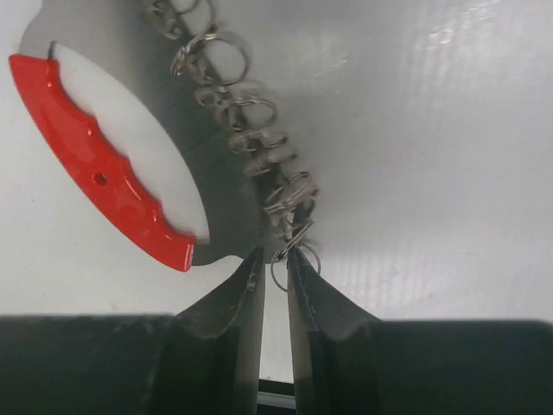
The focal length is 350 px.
[INFO] distant one of the surface at (16, 95), the surface at (80, 276): The surface at (80, 276).
[INFO] the surface at (4, 194) distance from lens: 18.5 cm.
[INFO] line length the surface at (80, 276) to the surface at (4, 194): 5.8 cm.
[INFO] nearer to lens (the surface at (430, 61) / the surface at (6, 246)): The surface at (430, 61).
[INFO] farther object (the surface at (75, 306) | the surface at (447, 186)): The surface at (75, 306).
